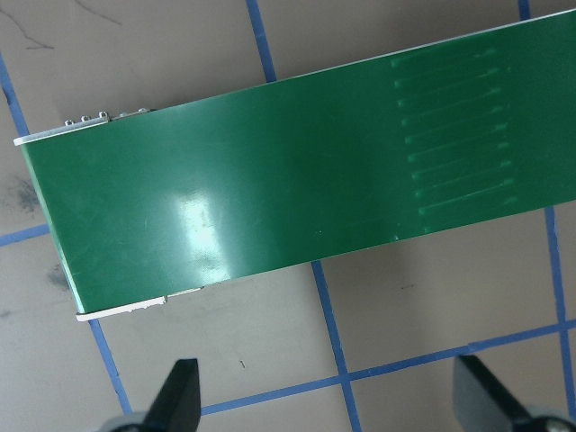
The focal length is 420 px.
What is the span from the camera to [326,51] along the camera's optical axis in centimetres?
38.7

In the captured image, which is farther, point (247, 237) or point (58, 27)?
point (58, 27)

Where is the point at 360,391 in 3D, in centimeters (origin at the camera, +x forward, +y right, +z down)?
(45.5, 7.4, 19.5)

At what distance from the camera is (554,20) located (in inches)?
12.67

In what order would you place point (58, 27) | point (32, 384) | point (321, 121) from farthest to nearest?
point (32, 384)
point (58, 27)
point (321, 121)

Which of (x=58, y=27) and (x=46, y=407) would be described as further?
(x=46, y=407)

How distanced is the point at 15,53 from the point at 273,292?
334 millimetres

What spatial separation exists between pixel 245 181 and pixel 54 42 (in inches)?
8.98

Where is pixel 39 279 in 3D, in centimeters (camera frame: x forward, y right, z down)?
(42.6, -26.1, 6.8)

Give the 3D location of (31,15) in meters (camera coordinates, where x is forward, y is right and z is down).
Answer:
(0.378, -0.240, -0.182)

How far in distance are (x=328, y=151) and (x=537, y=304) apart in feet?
0.950

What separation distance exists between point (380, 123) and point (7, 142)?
35.2cm

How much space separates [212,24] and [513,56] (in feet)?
0.847

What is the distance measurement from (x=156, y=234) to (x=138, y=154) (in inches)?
2.65

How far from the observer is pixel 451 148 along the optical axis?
0.339 metres

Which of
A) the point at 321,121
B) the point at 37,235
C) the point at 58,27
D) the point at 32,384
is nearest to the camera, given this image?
the point at 321,121

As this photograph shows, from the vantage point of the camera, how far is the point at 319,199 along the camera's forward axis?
0.345 meters

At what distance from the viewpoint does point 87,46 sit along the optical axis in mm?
384

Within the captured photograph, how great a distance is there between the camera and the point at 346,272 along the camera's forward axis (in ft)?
1.404

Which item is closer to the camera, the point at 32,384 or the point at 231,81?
the point at 231,81

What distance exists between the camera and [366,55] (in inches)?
15.28

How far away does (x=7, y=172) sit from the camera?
40.5 cm

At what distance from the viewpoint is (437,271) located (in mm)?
429
